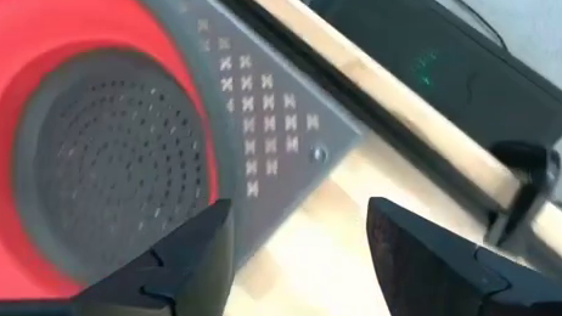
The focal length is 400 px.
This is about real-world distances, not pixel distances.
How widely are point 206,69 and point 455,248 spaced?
0.306 ft

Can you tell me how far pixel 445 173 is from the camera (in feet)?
1.02

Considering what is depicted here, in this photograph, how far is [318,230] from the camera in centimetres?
34.7

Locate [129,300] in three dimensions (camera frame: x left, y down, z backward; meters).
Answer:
(0.022, 0.021, -0.057)

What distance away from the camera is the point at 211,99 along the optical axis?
0.13 m

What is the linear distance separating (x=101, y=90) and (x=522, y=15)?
1.15 meters

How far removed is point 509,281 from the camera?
63 mm

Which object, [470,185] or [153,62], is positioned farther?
[470,185]

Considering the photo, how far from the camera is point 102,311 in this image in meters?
0.04

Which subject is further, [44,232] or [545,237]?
[545,237]

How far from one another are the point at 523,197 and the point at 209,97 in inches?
10.04

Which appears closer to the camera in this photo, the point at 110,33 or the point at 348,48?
the point at 110,33

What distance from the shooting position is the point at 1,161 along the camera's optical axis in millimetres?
225

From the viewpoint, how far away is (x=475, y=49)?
82.2 cm

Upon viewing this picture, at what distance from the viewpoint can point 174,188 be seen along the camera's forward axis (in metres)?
0.21

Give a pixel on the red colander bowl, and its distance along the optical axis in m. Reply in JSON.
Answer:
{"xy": [20, 142], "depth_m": 0.231}

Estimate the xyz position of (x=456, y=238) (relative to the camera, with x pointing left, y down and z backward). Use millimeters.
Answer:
(-35, 16, -80)

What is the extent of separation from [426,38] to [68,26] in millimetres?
794
